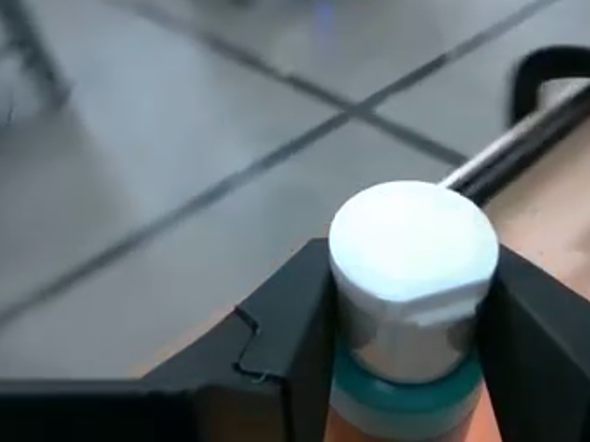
Please report the distance between the lens and the white cap @ x=412, y=234. Reply in plain English.
Answer: Somewhere near 0.089 m.
What length does the white cap @ x=412, y=234 have? Reply in plain English.
Answer: Around 0.033 m, longest side.
Measure the width of the white cap @ x=412, y=234 from the image. Reply in plain English.
Answer: Maybe 0.022 m.
